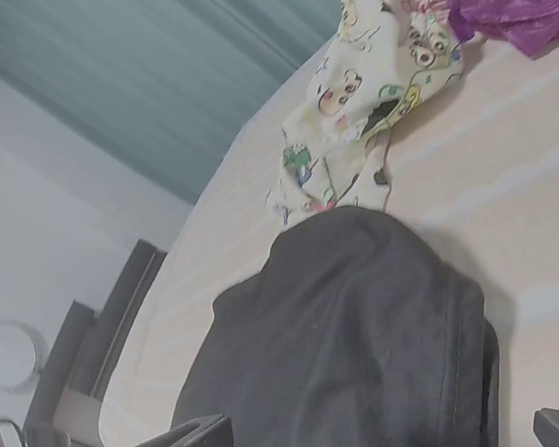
The estimated depth of point (x=170, y=175) from the camera is 267.3 cm.
Measured in 3D, the distance from point (x=170, y=175) to point (x=439, y=2) is 259.1 cm.
The distance between the lens and point (x=474, y=93) is 22.5 cm.
Point (x=439, y=2) has a depth from the camera of 29.3 cm.
Of point (x=265, y=180) and point (x=459, y=167), the one with the larger depth is point (x=265, y=180).
Seen from the camera, of point (x=189, y=130) and point (x=512, y=97) the further one is point (x=189, y=130).
Point (x=189, y=130) and point (x=265, y=180) sit about 182.2 cm from each other.
